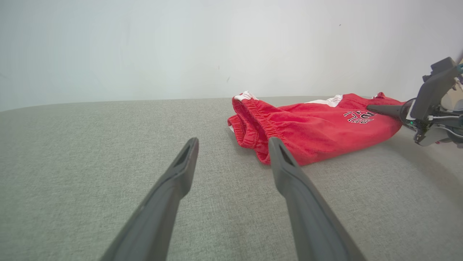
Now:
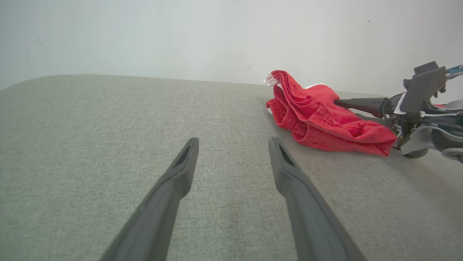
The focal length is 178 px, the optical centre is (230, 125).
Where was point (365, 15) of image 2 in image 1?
[334, 19]
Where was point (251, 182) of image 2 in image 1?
[230, 217]
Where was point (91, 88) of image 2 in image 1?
[52, 122]
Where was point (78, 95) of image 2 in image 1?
[37, 131]
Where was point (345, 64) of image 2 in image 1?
[321, 68]
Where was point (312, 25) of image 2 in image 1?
[285, 34]
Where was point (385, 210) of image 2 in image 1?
[375, 227]
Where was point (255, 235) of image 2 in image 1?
out of view
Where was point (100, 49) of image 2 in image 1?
[66, 75]
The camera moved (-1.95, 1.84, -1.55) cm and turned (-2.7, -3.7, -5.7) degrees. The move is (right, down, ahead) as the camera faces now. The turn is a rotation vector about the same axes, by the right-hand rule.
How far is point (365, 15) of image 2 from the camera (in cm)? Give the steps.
Same point in image 1: (334, 19)
Lens distortion: too large to triangulate
Depth ~ 53.1 cm
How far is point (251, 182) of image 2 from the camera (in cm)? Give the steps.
Same point in image 1: (230, 217)
Lens distortion: small
With the camera's turn undone = (230, 217) rotated by (2.7, 3.7, 5.7) degrees = (233, 207)
Parallax in y = 207 - 182 = 25 px
Pixels from centre = 207 - 125 = 82 px
Depth = (focal length * move down - pixels from centre * move ahead) / parallax = (178 * 1.84 - 82 * (-1.55)) / 25 = (327.52 - (-127.1)) / 25 = 454.62 / 25 = 18.2 cm
